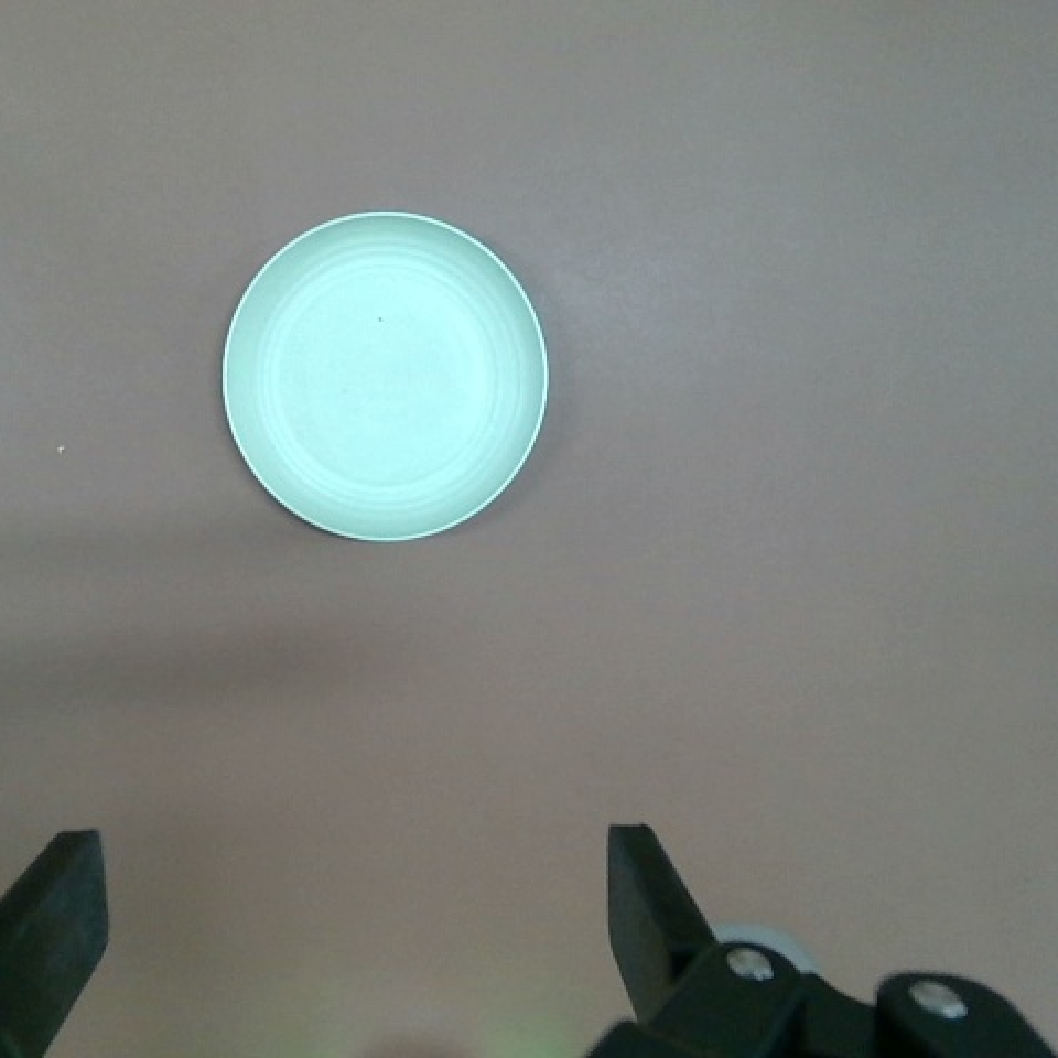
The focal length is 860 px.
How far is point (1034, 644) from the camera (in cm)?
64.9
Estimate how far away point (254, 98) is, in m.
0.581
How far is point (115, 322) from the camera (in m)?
0.605
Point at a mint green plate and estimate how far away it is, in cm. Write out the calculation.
Position in the image: (386, 375)
Opposite edges: (270, 261), (499, 490)
Apparent span = sqrt((499 - 270)**2 + (490 - 261)**2) = 324 px
Actual span ~ 22.4 cm
Depth = focal length * actual span / apparent span = 860 * 22.4 / 324 = 59.5 cm
